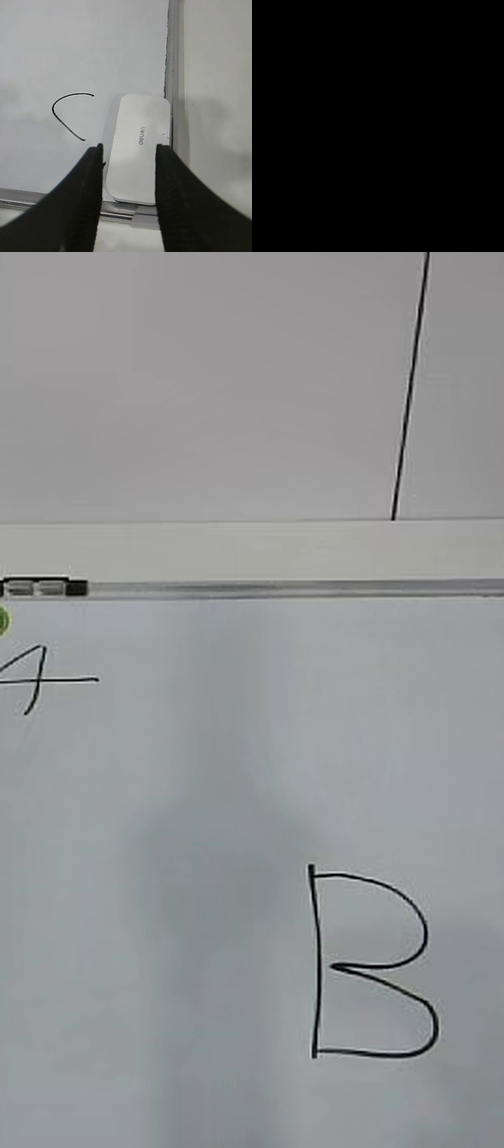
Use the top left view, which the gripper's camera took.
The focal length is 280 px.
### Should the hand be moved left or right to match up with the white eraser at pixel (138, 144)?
Right

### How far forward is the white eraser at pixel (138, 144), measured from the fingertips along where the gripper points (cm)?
15.4 cm

